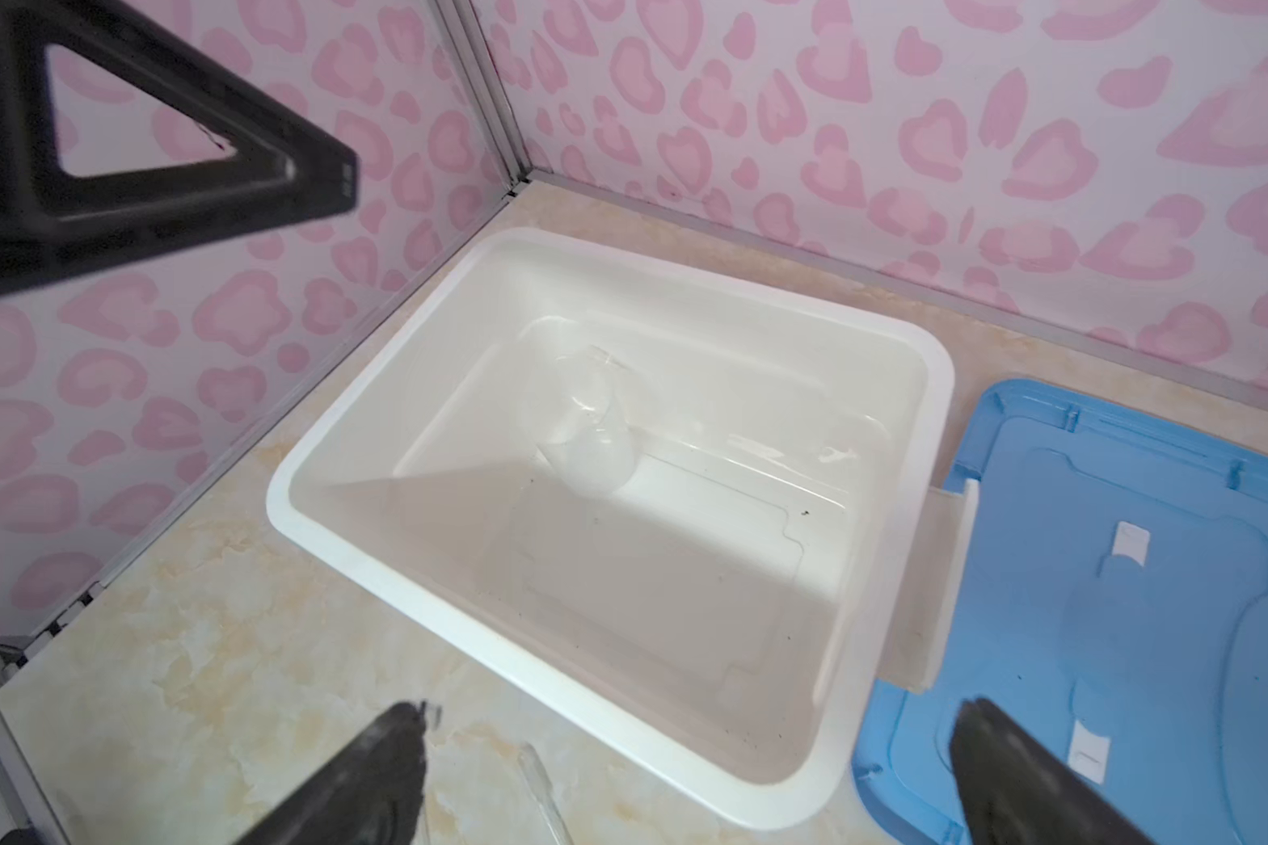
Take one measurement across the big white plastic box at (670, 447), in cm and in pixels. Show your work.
True size ≈ 23.5 cm
Edges: (520, 686), (771, 288)
Size in the image = sqrt((771 - 520)^2 + (686 - 288)^2) = 471 px
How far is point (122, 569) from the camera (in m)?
0.516
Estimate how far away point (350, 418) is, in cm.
32.6
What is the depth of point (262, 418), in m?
0.636
